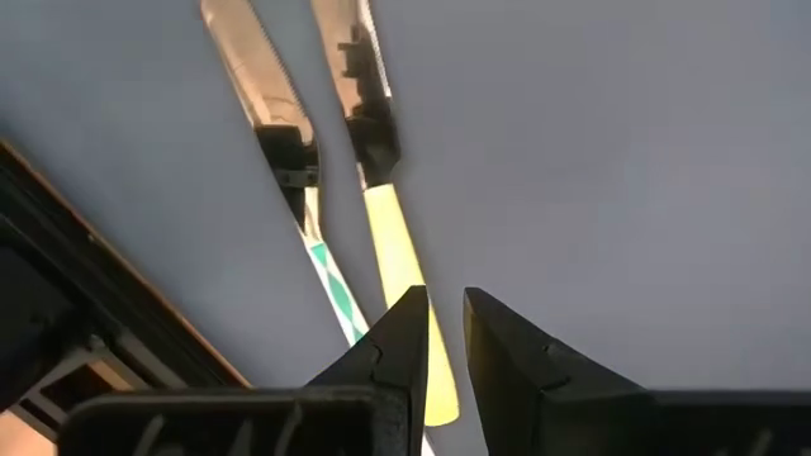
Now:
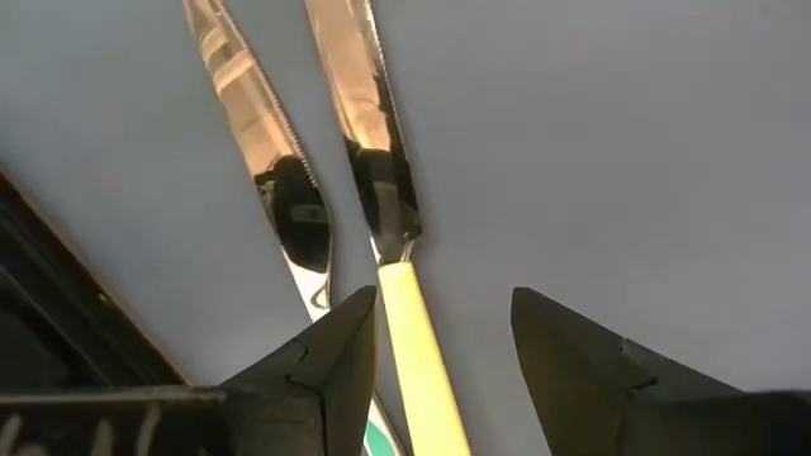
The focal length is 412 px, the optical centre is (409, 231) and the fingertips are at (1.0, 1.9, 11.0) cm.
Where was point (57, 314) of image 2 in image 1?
[53, 257]
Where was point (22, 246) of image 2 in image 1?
[9, 190]
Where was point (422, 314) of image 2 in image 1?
[404, 231]
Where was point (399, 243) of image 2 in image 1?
[382, 170]
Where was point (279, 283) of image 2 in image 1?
[273, 216]
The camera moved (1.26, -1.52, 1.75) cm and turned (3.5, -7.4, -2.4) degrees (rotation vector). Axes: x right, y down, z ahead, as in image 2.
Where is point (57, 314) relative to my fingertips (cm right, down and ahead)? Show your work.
In image 1: (53, 257)
Lens distortion: small
With the camera's turn undone = (53, 257) rotated by (-3.5, 7.4, 2.4) degrees = (135, 266)
Parallax in x = 135 - 57 = 78 px
Pixels from centre = 135 - 409 = -274 px
Depth = (focal length × move right - pixels from centre × move ahead) / parallax = (412 × 1.26 - (-274) × 1.75) / 78 = (519.12 - (-479.5)) / 78 = 998.62 / 78 = 12.8 cm
Right of the camera ≈ -11.1 cm
Down from the camera ≈ 2.6 cm
From the fingertips = (right, down, depth) - fingertips = (-11.1, 2.6, 12.8) - (1.0, 1.9, 11.0) = (-12.1, 0.7, 1.8) cm
Would closing now pinch that exact spot? no
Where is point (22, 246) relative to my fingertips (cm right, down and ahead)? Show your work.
In image 1: (9, 190)
Lens distortion: small
With the camera's turn undone = (9, 190) rotated by (-3.5, 7.4, 2.4) degrees = (104, 204)
Parallax in x = 104 - 22 = 82 px
Pixels from centre = 104 - 409 = -305 px
Depth = (focal length × move right - pixels from centre × move ahead) / parallax = (412 × 1.26 - (-305) × 1.75) / 82 = (519.12 - (-533.75)) / 82 = 1052.87 / 82 = 12.8 cm
Right of the camera ≈ -12.2 cm
Down from the camera ≈ 0.5 cm
From the fingertips = (right, down, depth) - fingertips = (-12.2, 0.5, 12.8) - (1.0, 1.9, 11.0) = (-13.2, -1.4, 1.8) cm
Would closing now pinch that exact spot? no
